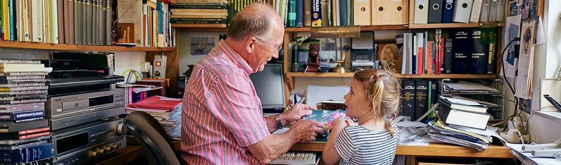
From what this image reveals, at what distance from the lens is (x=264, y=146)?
5.75 feet

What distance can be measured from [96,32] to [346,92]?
62.7 inches

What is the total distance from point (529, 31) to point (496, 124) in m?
0.53

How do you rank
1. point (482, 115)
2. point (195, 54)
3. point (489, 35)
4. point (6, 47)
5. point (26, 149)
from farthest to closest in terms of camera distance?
1. point (195, 54)
2. point (489, 35)
3. point (482, 115)
4. point (6, 47)
5. point (26, 149)

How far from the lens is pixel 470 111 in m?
2.36

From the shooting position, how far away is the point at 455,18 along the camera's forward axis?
2.80 meters

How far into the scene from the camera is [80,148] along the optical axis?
1825mm

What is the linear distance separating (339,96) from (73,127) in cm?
175

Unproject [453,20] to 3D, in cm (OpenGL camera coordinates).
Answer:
(103, 37, -282)

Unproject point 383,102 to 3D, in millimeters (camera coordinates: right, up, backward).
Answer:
(428, -82, -1968)

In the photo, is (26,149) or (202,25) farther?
(202,25)

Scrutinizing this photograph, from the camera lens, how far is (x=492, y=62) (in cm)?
281

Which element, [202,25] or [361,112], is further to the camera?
[202,25]

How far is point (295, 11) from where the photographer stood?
118 inches

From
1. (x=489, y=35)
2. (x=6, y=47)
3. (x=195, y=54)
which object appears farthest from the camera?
(x=195, y=54)

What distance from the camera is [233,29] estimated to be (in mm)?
1844

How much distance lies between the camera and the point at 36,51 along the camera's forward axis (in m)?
2.13

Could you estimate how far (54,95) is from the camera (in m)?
1.73

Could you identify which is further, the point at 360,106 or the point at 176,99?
the point at 176,99

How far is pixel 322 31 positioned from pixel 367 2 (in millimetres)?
326

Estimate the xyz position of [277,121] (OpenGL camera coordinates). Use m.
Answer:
(-0.02, -0.19, -2.26)

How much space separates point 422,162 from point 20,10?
1.91 m

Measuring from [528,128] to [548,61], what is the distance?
37 centimetres
